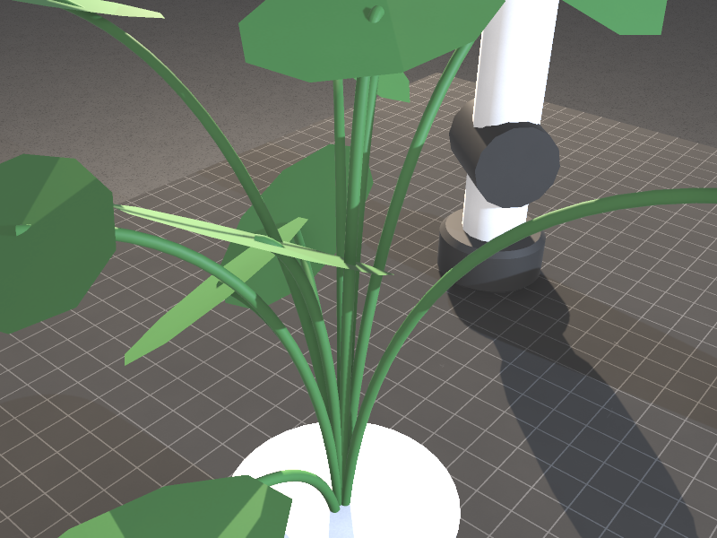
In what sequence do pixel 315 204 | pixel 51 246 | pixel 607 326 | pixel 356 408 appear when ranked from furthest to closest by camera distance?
pixel 607 326
pixel 315 204
pixel 356 408
pixel 51 246

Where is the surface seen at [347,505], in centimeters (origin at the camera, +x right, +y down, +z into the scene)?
(-0.4, 9.0, 31.8)

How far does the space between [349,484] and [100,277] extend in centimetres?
35.3

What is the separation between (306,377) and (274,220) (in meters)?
0.118

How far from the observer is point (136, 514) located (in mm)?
239

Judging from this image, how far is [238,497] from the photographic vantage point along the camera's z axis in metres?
0.236

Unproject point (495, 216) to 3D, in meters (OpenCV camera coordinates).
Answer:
(0.095, -0.036, 0.578)

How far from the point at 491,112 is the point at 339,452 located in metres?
0.307

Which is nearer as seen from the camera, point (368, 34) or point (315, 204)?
point (368, 34)

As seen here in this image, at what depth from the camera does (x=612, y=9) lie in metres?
0.302

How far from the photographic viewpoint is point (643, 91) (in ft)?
11.133

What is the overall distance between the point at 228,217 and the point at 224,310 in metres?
0.135

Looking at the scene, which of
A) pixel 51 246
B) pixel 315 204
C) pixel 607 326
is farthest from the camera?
pixel 607 326

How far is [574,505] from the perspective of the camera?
1.406 ft

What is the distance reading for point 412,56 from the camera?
230 mm

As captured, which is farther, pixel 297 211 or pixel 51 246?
pixel 297 211

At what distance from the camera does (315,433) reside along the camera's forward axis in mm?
352

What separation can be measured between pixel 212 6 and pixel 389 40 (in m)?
4.409

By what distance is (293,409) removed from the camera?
19.16 inches

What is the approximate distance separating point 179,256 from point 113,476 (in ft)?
0.775

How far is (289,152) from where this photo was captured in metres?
0.799

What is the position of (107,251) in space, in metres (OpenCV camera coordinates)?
(-0.063, -0.004, 0.209)

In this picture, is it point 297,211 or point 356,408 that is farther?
point 297,211
